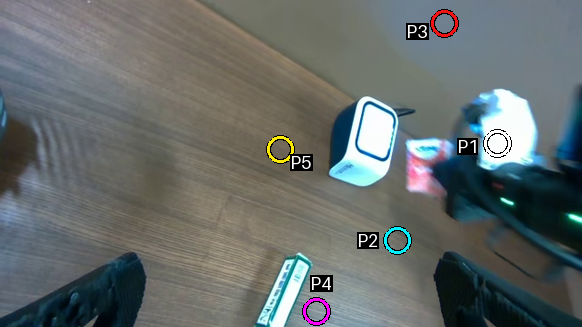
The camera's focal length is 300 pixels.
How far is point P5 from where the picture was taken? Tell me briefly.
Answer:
Maybe 45.4 centimetres.
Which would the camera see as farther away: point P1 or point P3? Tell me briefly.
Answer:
I think point P3.
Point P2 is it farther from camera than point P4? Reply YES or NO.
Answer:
YES.
